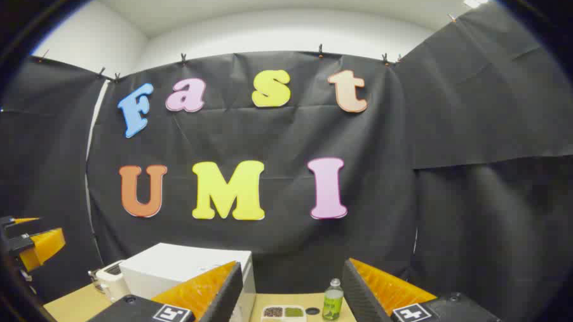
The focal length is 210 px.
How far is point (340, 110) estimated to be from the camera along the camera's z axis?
3.124 ft

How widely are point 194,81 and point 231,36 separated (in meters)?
0.464

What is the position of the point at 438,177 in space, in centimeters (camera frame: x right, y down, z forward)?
(67.7, 5.9, 72.1)

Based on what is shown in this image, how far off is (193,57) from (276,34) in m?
0.531

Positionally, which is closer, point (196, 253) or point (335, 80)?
point (196, 253)

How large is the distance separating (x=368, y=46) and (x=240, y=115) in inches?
38.74

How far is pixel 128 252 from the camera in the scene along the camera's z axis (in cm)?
76.5

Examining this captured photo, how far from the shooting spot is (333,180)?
0.877 m

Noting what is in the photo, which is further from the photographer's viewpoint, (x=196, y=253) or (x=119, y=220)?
(x=119, y=220)

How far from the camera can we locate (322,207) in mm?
854

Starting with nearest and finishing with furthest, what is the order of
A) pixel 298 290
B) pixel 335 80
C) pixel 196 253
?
pixel 196 253
pixel 298 290
pixel 335 80

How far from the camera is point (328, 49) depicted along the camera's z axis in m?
1.041

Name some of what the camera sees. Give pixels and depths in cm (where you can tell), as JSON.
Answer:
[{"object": "small dark lid", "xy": [312, 311], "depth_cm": 52.7}, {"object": "microwave", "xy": [175, 268], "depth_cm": 46.7}, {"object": "small white appliance", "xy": [110, 280]}]

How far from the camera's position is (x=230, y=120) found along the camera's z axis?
36.82 inches

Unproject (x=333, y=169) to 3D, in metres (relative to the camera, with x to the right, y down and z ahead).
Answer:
(0.211, 0.039, 0.887)

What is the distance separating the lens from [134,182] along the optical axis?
84.9 centimetres

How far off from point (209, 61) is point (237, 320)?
1.307 m

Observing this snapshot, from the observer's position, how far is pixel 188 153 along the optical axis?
2.913 ft
